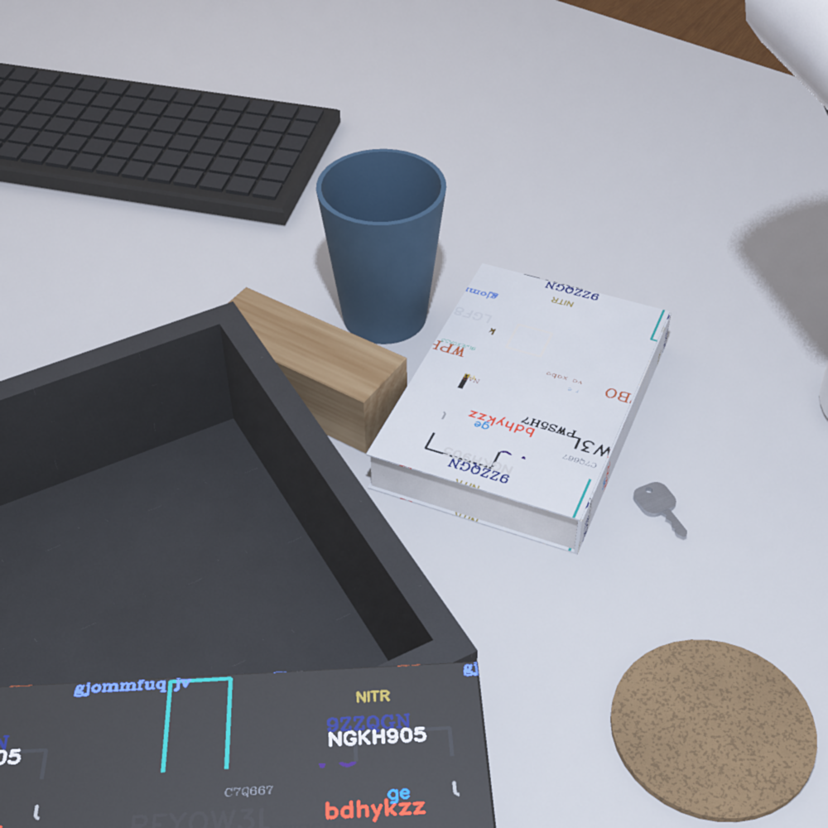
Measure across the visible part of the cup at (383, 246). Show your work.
Actual size ≈ 6.3 cm
Opposite edges: (328, 246), (436, 246)
Apparent size = 436 - 328 = 108 px
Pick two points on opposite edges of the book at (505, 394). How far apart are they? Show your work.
Actual size ≈ 12.3 cm
Opposite edges: (424, 360), (623, 444)
Apparent size = √((623 - 424)² + (444 - 360)²) = 216 px
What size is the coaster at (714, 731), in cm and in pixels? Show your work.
Actual size ≈ 9.4 cm
Opposite edges: (618, 683), (808, 778)
Apparent size = √((808 - 618)² + (778 - 683)²) = 212 px
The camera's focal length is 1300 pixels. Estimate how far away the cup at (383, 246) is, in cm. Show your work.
Distance from the camera = focal length · actual size / apparent size = 1300 · 6.3 / 108 = 75.8 cm
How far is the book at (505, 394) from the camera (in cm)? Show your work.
Distance from the camera = focal length · actual size / apparent size = 1300 · 12.3 / 216 = 74.0 cm
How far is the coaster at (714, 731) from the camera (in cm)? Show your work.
Distance from the camera = focal length · actual size / apparent size = 1300 · 9.4 / 212 = 57.6 cm
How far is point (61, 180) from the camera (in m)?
0.900
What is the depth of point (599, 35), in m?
1.058
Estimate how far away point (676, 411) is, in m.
0.754
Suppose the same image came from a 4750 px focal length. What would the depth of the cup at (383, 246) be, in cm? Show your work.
Distance from the camera = focal length · actual size / apparent size = 4750 · 6.3 / 108 = 277.1 cm
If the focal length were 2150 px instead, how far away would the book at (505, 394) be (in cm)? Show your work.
Distance from the camera = focal length · actual size / apparent size = 2150 · 12.3 / 216 = 122.4 cm
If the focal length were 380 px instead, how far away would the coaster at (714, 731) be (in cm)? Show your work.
Distance from the camera = focal length · actual size / apparent size = 380 · 9.4 / 212 = 16.8 cm
